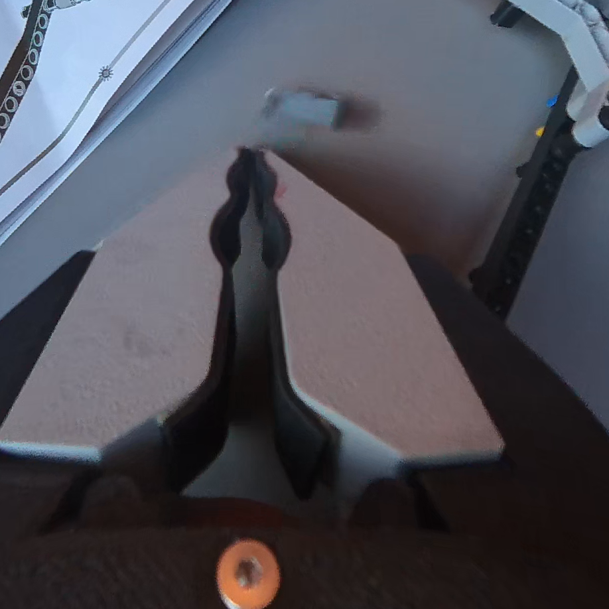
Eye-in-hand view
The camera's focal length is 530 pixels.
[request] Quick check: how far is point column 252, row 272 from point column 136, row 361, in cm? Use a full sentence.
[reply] The real-world distance between point column 252, row 272 and point column 136, row 361 is approximately 7.5 centimetres.
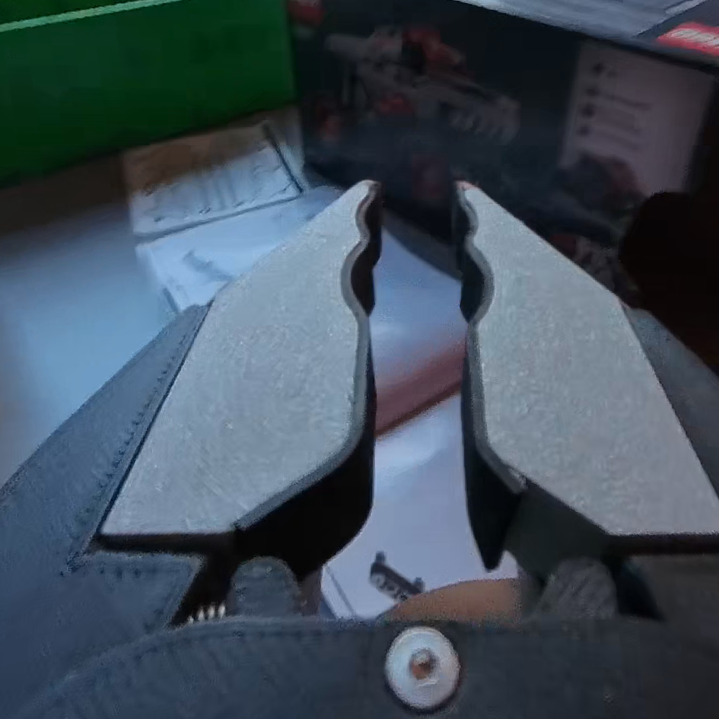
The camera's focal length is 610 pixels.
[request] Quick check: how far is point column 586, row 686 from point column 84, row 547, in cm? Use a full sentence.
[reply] The real-world distance between point column 586, row 686 and point column 84, row 547 is approximately 4.9 centimetres.
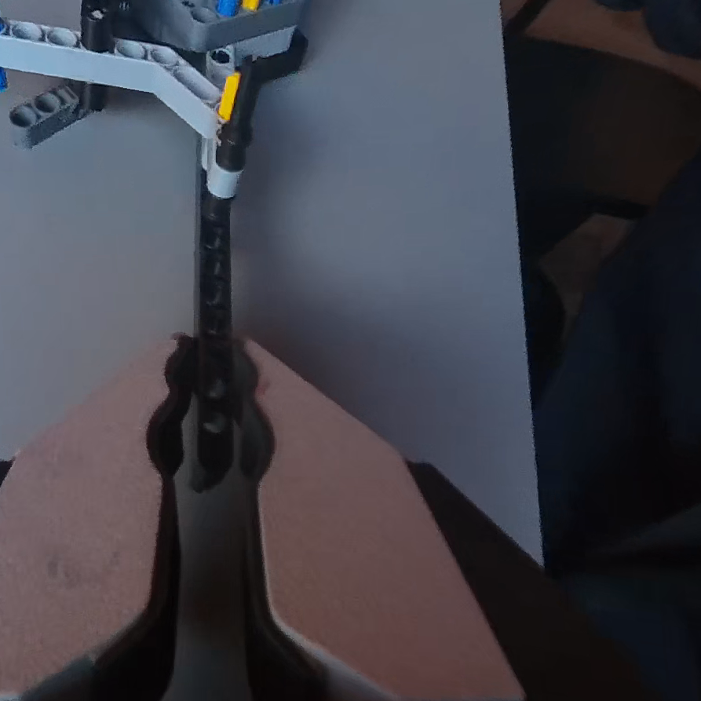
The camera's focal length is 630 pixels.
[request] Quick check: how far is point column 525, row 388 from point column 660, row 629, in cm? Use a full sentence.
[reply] The real-world distance between point column 525, row 388 and point column 660, row 629 is approximately 9.0 centimetres.
